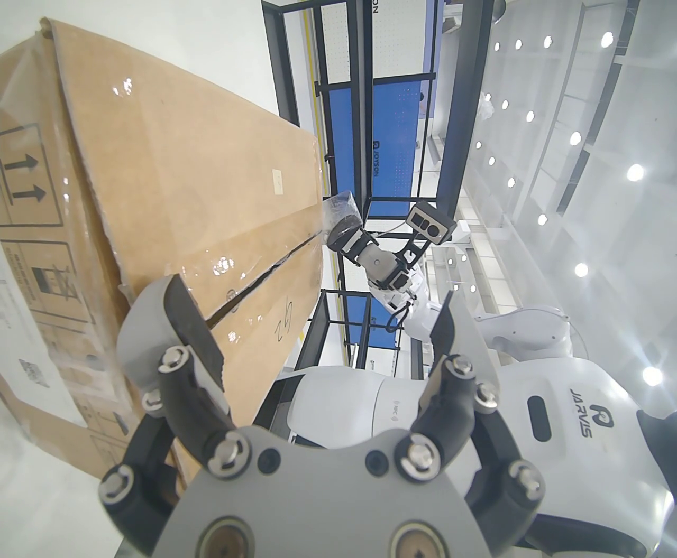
The range from the camera to the point at column 336, row 393 is 0.547 meters.
Judging by eye, the point at column 386, row 75 is 2.325 meters from the camera.
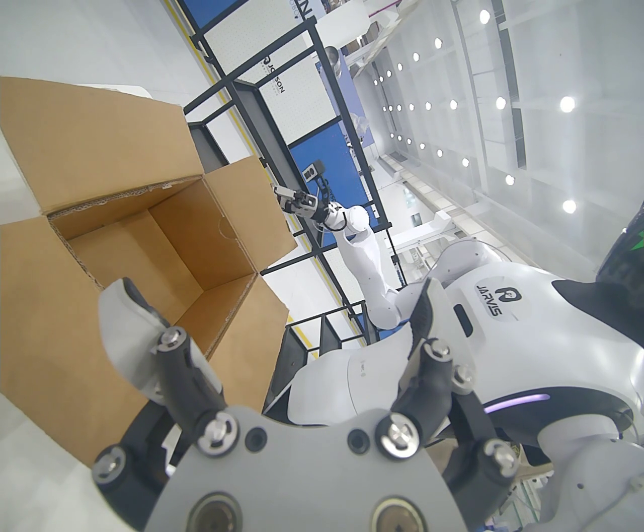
The range from the camera to the point at column 326, row 147 is 2.850 meters.
Judging by eye, the point at column 311, row 94 is 2.581 meters from the camera.
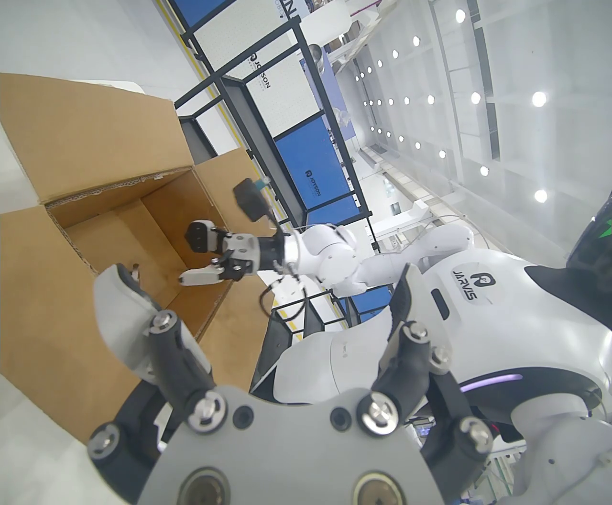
The range from the camera to the point at column 487, row 375 is 0.306 meters.
Judging by eye, the point at column 375, row 142 is 6.655 meters from the camera.
